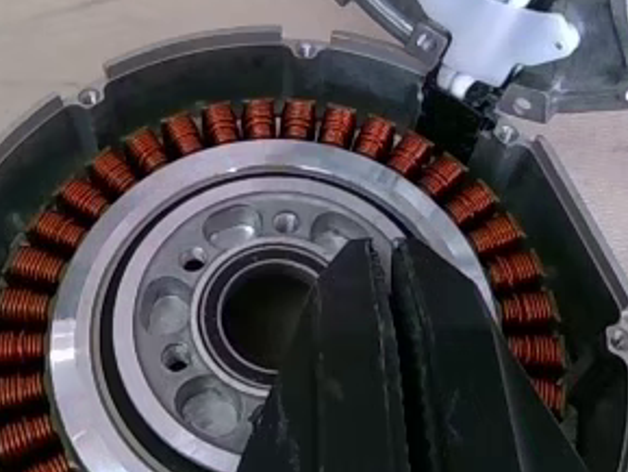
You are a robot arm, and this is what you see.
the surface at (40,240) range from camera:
11.9 centimeters.
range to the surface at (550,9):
11.5 centimeters.
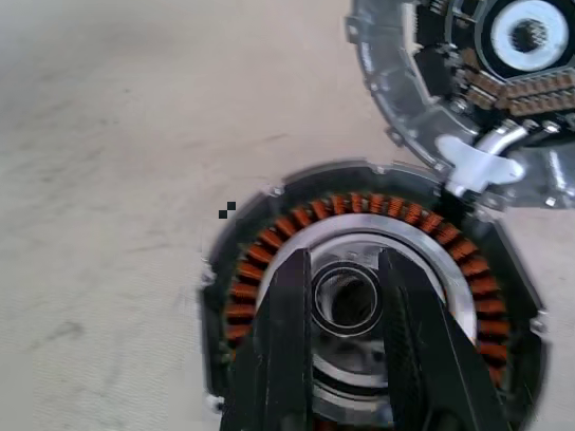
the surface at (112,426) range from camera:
12.4 centimeters.
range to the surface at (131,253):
15.3 centimeters.
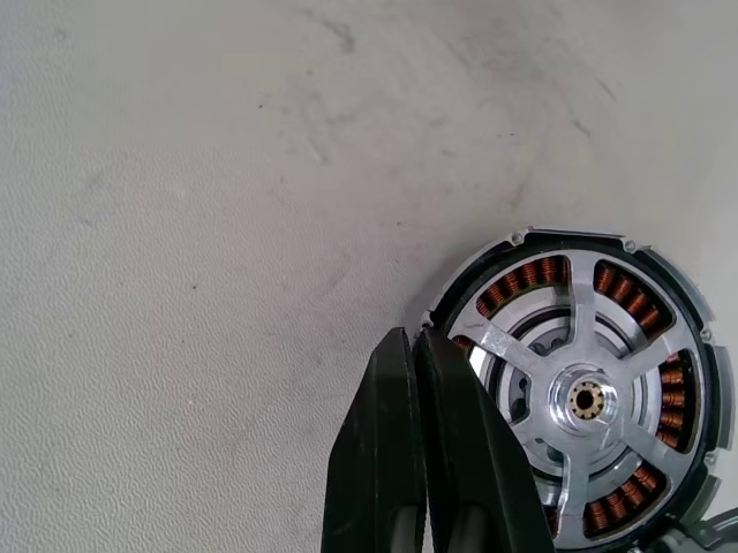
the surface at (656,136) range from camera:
17.2 centimeters.
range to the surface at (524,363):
11.1 centimeters.
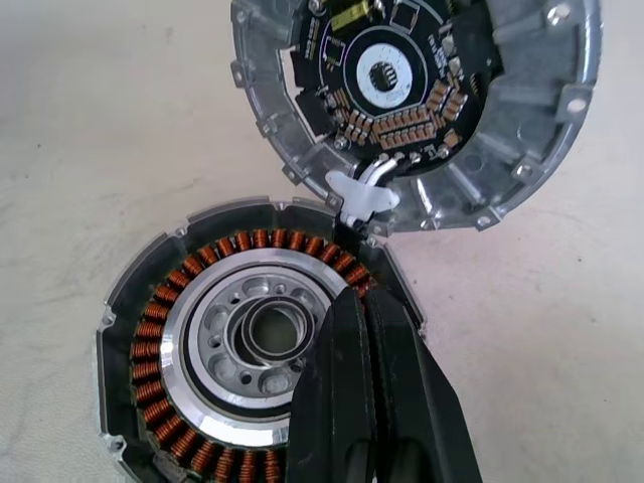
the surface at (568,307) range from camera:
14.4 centimeters.
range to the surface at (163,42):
23.7 centimeters.
